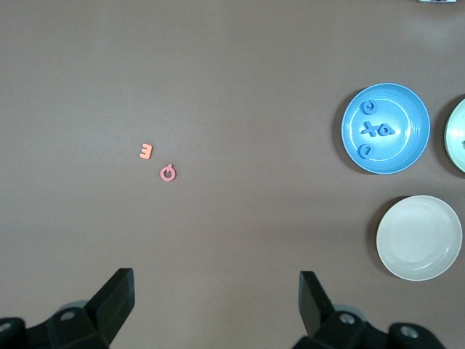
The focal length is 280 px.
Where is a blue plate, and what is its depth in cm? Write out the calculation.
Position in the image: (386, 118)
Endpoints: (385, 83), (385, 173)
Span in the image = 173 − 83 = 90 px
Physical span ≈ 19.7 cm
Depth = focal length × physical span ÷ span in the image = 280 × 19.7 ÷ 90 = 61.3 cm
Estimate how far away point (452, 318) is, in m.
0.672
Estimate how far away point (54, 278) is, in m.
0.646
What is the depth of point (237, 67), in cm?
62.2
